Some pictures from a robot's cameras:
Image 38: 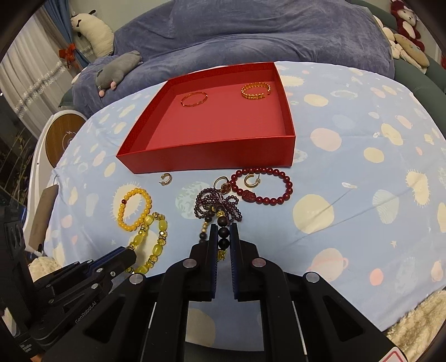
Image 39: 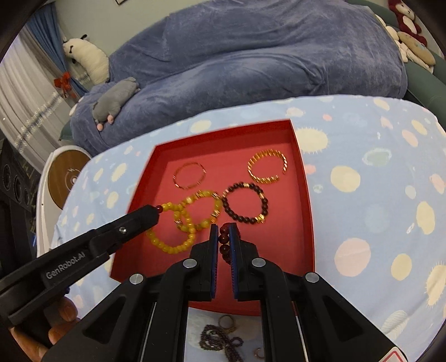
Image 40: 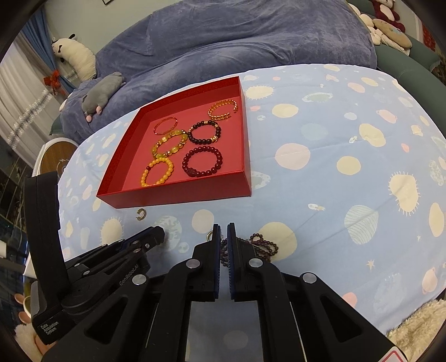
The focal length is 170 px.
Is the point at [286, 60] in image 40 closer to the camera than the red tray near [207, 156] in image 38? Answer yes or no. No
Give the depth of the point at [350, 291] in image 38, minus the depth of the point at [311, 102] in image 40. -0.151m
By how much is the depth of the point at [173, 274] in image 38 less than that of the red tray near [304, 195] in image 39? 0.102m
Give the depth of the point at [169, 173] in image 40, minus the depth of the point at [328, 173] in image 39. 0.049m
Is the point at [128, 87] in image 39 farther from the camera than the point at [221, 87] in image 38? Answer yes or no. Yes
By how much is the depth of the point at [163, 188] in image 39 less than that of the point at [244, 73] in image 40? 0.091m
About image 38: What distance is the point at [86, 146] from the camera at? Around 0.393m
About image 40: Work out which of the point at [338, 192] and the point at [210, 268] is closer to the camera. The point at [210, 268]
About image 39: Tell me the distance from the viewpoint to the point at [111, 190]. Around 0.365m
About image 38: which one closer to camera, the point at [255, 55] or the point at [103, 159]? The point at [103, 159]
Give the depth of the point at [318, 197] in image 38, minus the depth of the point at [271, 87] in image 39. -0.486m
